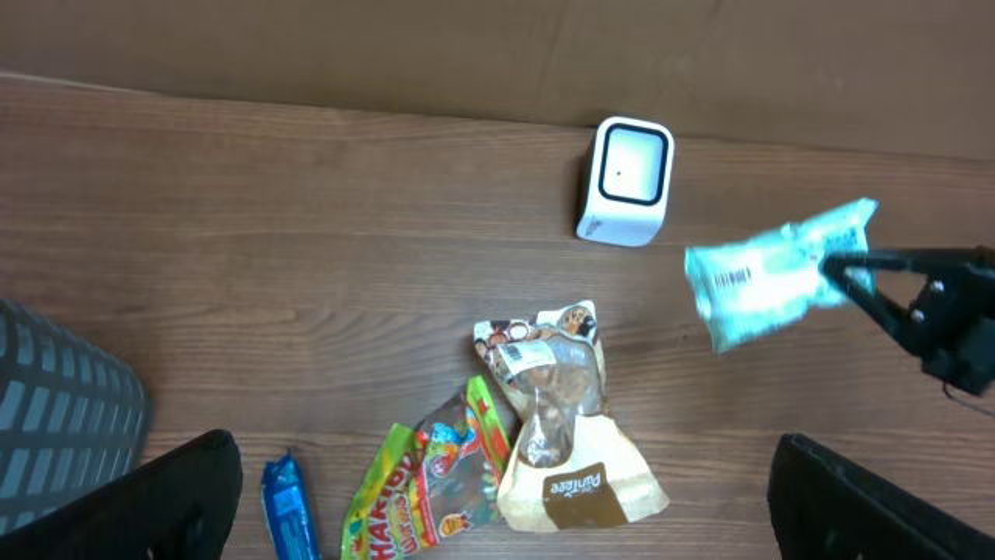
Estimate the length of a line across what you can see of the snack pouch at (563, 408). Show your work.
Real size ≈ 20.9 cm
Edges: (544, 311), (587, 524)
Size in pixels = sqrt((587 - 544)^2 + (524 - 311)^2) = 217 px
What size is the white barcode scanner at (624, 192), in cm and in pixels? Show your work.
Real size ≈ 13.9 cm
Edges: (617, 245), (634, 120)
Size in pixels = sqrt((634 - 617)^2 + (245 - 120)^2) = 126 px
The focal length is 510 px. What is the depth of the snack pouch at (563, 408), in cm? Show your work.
Distance = focal length * real size / size in pixels = 510 * 20.9 / 217 = 49.1 cm
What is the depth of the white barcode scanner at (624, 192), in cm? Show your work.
Distance = focal length * real size / size in pixels = 510 * 13.9 / 126 = 56.3 cm
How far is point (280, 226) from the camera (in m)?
0.551
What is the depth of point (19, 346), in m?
0.292
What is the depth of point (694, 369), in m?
0.567
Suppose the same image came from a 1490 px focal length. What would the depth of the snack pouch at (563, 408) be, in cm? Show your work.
Distance = focal length * real size / size in pixels = 1490 * 20.9 / 217 = 143.5 cm
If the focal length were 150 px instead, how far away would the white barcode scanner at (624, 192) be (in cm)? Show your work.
Distance = focal length * real size / size in pixels = 150 * 13.9 / 126 = 16.5 cm
